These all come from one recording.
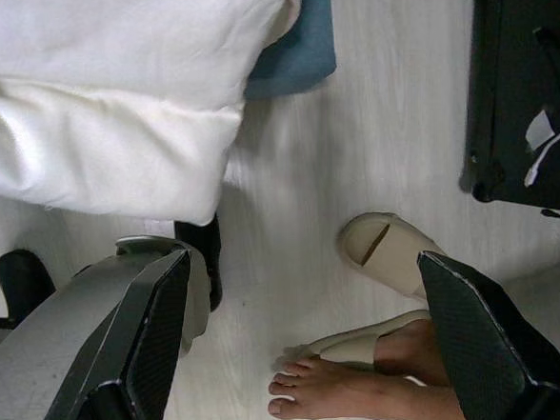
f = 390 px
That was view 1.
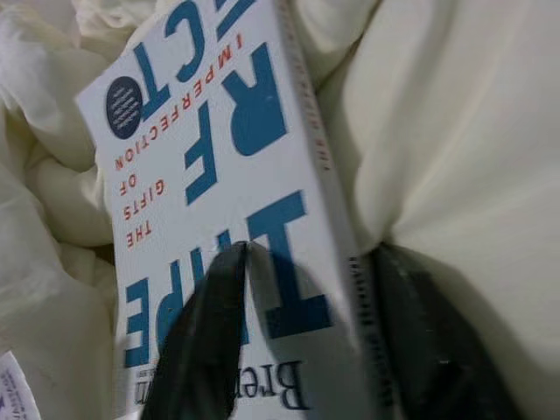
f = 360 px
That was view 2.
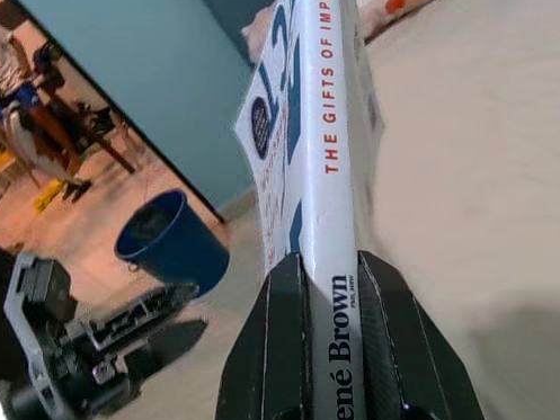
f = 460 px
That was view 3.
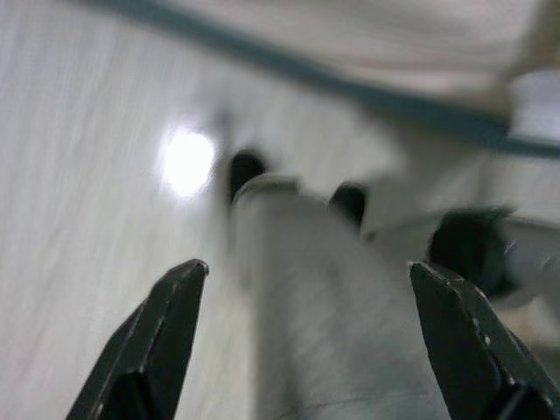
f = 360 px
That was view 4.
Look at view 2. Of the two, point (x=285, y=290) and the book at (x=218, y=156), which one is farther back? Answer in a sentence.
Of point (x=285, y=290) and the book at (x=218, y=156), the one farther from the camera is the book at (x=218, y=156).
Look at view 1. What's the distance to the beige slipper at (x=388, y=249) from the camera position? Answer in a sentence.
The beige slipper at (x=388, y=249) appears at a camera distance of 607 mm.
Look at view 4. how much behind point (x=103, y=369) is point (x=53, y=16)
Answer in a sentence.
How much farther point (x=53, y=16) is than point (x=103, y=369) from the camera: 456 mm.
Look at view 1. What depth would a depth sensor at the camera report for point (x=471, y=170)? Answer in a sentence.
From the lens, point (x=471, y=170) is about 649 mm away.
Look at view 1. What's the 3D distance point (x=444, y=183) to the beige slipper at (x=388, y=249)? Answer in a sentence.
The direct distance between point (x=444, y=183) and the beige slipper at (x=388, y=249) works out to 158 mm.
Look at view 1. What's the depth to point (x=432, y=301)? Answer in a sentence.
The estimated depth of point (x=432, y=301) from the camera is 106 mm.
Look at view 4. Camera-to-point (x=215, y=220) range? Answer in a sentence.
From the look of it, point (x=215, y=220) is 622 mm from the camera.
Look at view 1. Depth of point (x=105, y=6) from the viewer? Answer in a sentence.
From where the picture was taken, point (x=105, y=6) is about 168 mm away.
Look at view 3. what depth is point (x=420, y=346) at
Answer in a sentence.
Relative to the camera, point (x=420, y=346) sits at a depth of 72 mm.
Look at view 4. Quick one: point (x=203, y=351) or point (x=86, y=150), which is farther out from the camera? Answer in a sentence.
Of point (x=86, y=150) and point (x=203, y=351), the camera is farther from point (x=203, y=351).
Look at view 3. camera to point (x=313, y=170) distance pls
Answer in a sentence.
The distance from the camera to point (x=313, y=170) comes out to 112 mm.
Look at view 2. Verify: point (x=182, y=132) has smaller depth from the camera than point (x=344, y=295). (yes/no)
No.
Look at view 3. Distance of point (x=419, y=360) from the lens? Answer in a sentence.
Measured from the camera, point (x=419, y=360) is 70 mm away.
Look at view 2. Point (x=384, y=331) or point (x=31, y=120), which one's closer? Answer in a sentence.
Of point (x=31, y=120) and point (x=384, y=331), nearest the camera position is point (x=384, y=331).
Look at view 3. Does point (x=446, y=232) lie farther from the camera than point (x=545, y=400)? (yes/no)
Yes.
